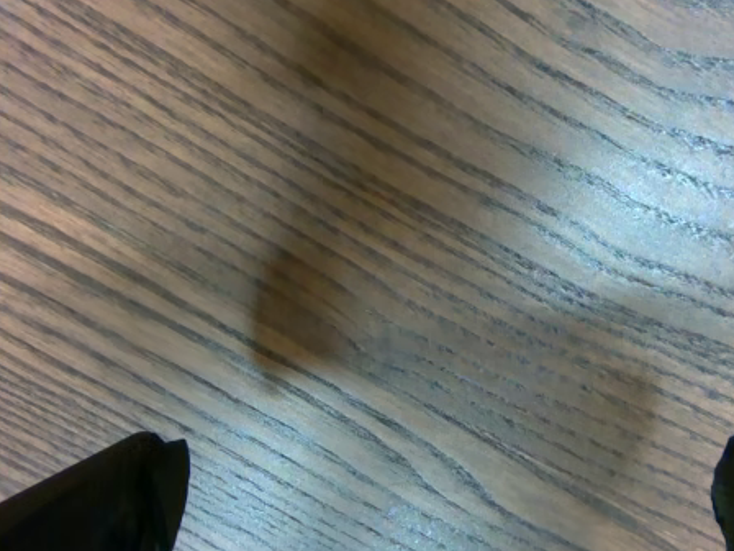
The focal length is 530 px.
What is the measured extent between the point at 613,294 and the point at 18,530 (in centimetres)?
10.5

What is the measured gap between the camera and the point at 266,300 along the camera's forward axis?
121 mm

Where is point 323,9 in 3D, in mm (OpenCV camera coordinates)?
(-8, -53, 107)

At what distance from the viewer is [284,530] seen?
0.133 m

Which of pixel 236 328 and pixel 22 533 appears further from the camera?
pixel 236 328

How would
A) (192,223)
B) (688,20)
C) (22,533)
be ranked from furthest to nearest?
(192,223) → (688,20) → (22,533)

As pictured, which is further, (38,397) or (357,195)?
(38,397)

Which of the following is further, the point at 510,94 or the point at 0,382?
the point at 0,382

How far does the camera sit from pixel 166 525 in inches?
3.76

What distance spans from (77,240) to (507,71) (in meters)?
0.099

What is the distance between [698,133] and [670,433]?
6.6 centimetres

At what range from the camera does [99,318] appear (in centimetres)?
12.9

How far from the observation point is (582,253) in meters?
0.108

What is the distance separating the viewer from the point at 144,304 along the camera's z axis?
12.6 centimetres

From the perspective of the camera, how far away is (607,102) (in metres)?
0.101

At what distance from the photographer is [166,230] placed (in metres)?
0.122

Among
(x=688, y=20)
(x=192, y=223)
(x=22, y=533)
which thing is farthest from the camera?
(x=192, y=223)

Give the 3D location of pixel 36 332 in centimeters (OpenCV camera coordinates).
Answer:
(-7.6, 1.3, 13.2)

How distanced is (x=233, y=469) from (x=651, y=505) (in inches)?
3.91

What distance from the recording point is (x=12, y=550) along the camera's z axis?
6.5 cm

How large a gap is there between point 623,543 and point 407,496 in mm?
53

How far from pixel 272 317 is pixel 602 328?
2.86 inches

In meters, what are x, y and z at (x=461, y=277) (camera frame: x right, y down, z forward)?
(0.020, 0.001, 0.113)
